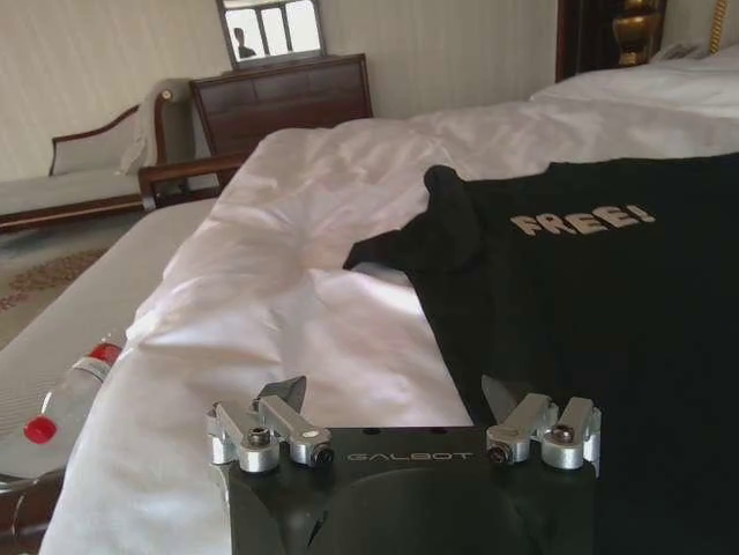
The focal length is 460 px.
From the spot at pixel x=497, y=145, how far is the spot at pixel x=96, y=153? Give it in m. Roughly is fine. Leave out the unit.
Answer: 3.33
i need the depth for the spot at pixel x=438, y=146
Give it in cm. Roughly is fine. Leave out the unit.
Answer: 106
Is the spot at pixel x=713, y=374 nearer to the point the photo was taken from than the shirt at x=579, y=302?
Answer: Yes.
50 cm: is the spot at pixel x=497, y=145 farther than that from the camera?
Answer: Yes.
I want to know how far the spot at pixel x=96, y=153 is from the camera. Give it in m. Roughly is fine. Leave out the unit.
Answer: 3.33
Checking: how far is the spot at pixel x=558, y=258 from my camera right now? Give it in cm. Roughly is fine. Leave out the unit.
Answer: 48
